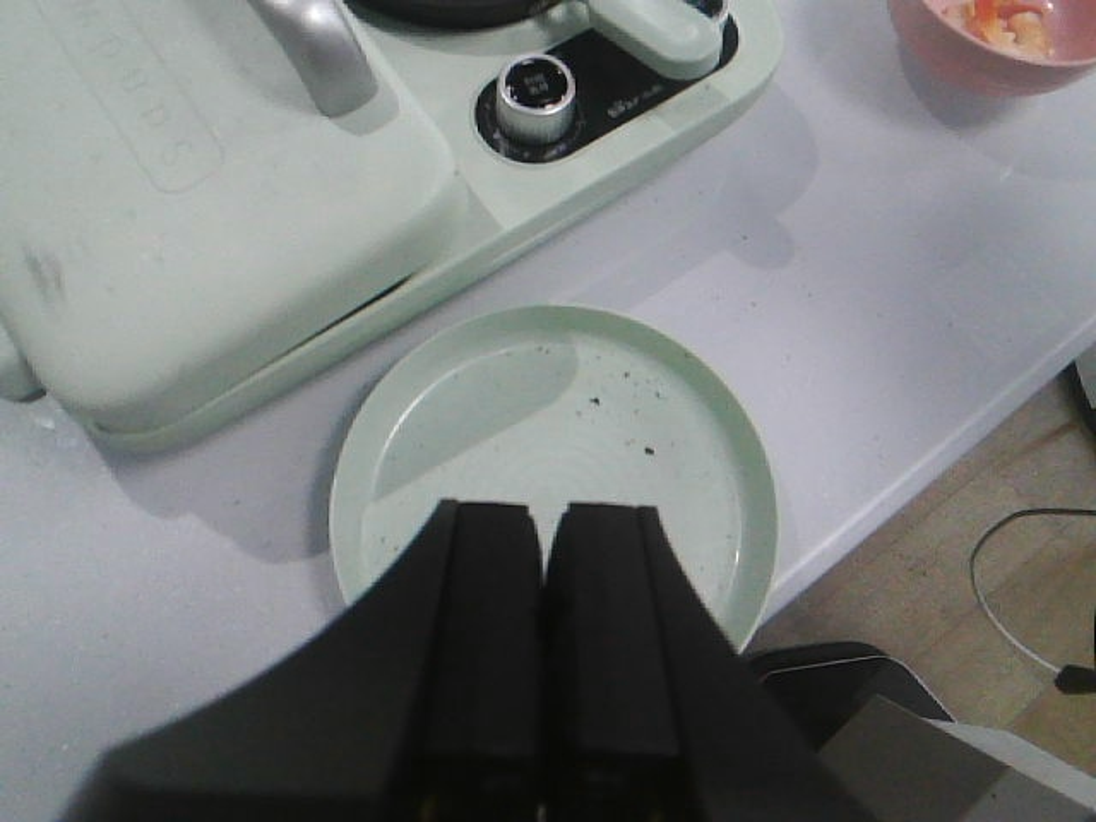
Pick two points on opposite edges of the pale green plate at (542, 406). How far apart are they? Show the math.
Real span: about 18.2 cm
Edge pixels: (346, 440), (773, 490)
Apparent span = sqrt((773 - 346)^2 + (490 - 440)^2) = 430 px
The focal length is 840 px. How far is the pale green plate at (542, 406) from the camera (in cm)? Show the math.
Depth = focal length * real span / apparent span = 840 * 18.2 / 430 = 35.6 cm
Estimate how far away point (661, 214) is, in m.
0.423
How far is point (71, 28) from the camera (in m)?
0.314
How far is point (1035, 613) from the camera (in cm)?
115.3
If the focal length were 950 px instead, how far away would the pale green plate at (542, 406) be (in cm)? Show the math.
Depth = focal length * real span / apparent span = 950 * 18.2 / 430 = 40.2 cm
